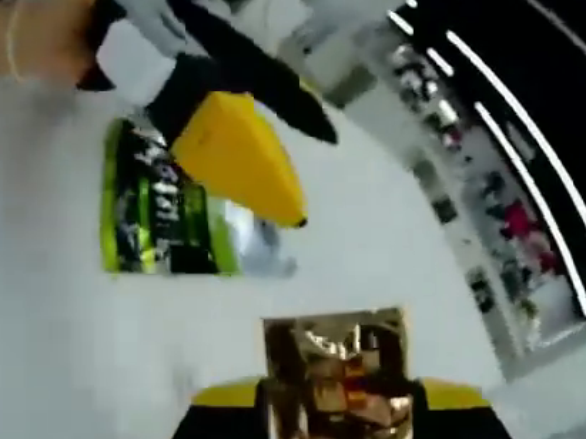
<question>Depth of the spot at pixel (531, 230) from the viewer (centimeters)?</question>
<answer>357.7</answer>
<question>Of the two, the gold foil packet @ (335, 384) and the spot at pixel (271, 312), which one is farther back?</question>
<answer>spot at pixel (271, 312)</answer>
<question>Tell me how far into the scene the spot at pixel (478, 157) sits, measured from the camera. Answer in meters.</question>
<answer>4.192</answer>
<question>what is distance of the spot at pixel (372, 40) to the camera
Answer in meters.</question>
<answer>3.740</answer>
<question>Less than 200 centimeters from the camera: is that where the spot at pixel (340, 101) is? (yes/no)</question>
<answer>no</answer>
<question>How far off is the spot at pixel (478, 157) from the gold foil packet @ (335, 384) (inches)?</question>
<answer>203.1</answer>
